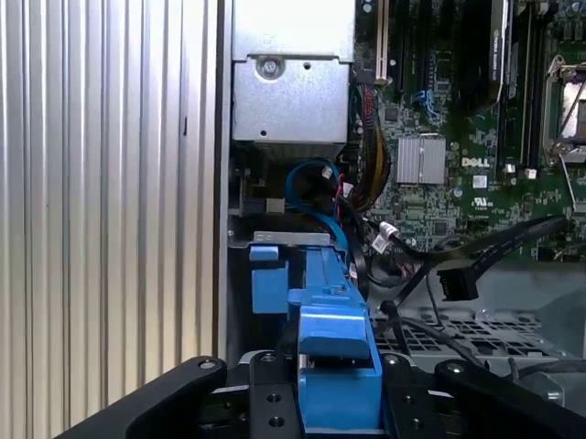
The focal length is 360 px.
Query: From the camera's view, would pushing the blue carrier at (x=333, y=316) on its left side make it slide toward the connector at (x=455, y=282)?
Result: yes
Query: Suppose a light puff of air blows the connector at (x=455, y=282) slightly toward the camera's left. Do the connector at (x=455, y=282) and the blue carrier at (x=333, y=316) end up further apart or closer together?
Result: closer together
